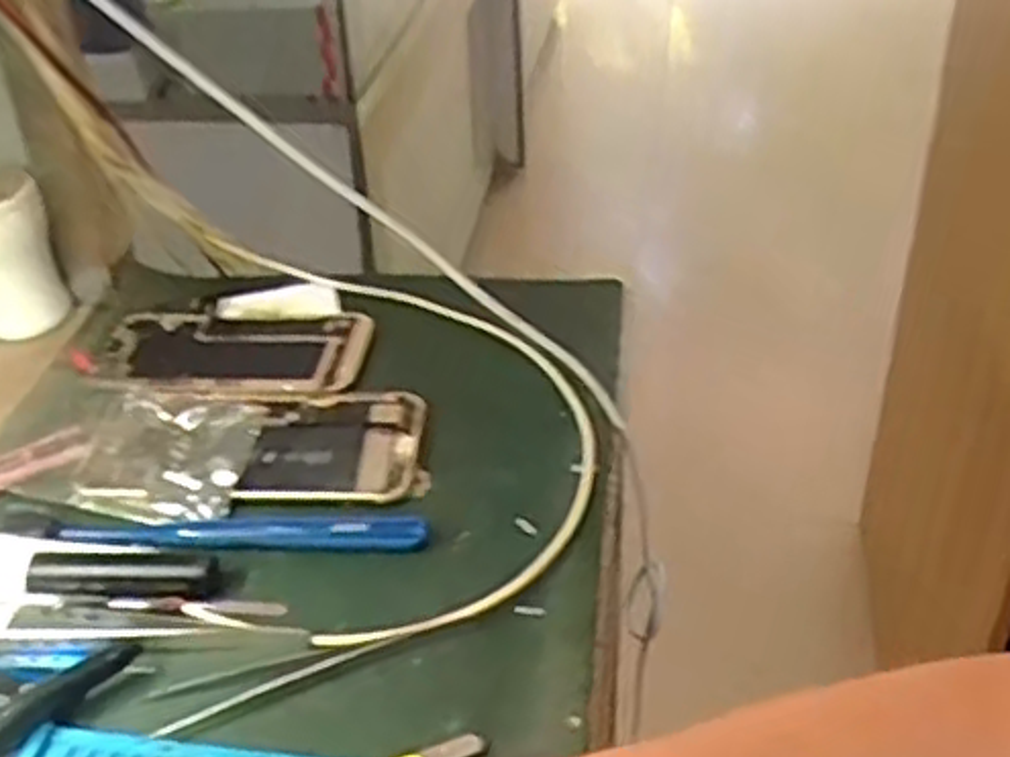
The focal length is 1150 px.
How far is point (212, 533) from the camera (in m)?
0.491
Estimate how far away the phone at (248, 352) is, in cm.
61.7
